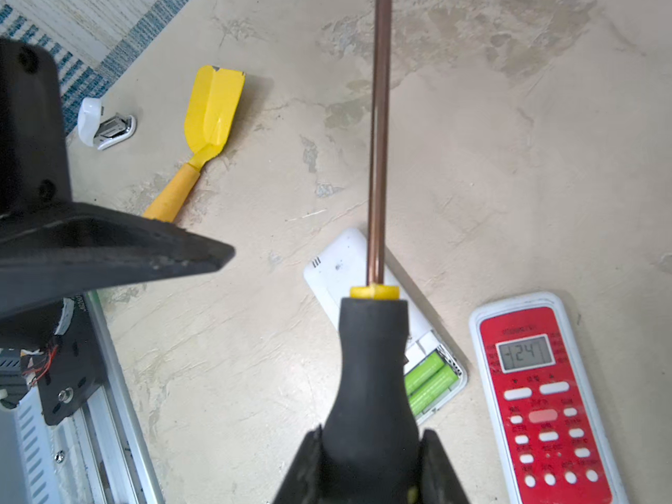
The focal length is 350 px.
lens-to-pixel (321, 372) distance (millimeters) = 259
line length pixel (141, 12) to pixel (321, 372) (millimeters) = 563
depth reading for pixel (640, 156) (millimeters) = 204
farther item, pixel (283, 94) vs pixel (278, 390) = pixel (283, 94)
pixel (623, 228) or pixel (531, 107) in front = pixel (623, 228)
